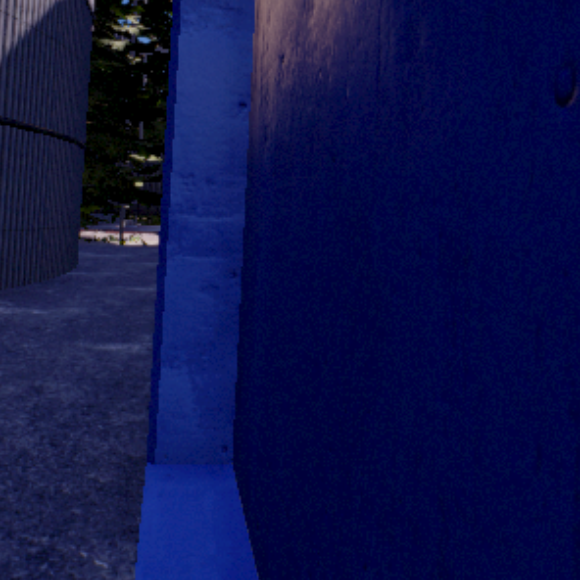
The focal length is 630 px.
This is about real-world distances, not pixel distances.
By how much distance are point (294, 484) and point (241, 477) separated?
1.41m

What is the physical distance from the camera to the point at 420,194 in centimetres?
110

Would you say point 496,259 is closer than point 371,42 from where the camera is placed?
Yes

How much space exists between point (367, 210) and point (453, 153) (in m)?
0.44

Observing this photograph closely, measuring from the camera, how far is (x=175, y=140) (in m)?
3.64

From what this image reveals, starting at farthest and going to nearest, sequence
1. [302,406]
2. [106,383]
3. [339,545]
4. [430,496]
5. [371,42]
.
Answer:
[106,383] → [302,406] → [339,545] → [371,42] → [430,496]

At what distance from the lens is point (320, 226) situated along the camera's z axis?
72.7 inches

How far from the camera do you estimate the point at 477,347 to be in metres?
0.91

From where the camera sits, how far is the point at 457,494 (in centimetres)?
99

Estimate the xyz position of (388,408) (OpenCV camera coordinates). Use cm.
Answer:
(19, 22, 127)

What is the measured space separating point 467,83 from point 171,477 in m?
3.26

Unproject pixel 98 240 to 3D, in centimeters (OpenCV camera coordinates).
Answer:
(-717, -201, 2352)

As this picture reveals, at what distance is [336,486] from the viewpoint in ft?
5.42

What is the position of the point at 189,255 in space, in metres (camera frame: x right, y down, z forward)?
(-0.60, -0.23, 3.76)

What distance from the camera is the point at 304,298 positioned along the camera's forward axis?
6.71 feet

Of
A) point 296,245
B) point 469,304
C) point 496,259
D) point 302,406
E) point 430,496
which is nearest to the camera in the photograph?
point 496,259

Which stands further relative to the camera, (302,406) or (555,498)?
(302,406)

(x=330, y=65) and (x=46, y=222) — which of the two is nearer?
(x=330, y=65)

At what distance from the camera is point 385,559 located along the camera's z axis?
1301 millimetres

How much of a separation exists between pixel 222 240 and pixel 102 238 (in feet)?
66.4

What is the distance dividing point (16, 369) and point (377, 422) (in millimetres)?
5297

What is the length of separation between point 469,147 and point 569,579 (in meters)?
0.54

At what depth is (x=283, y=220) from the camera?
8.09 ft
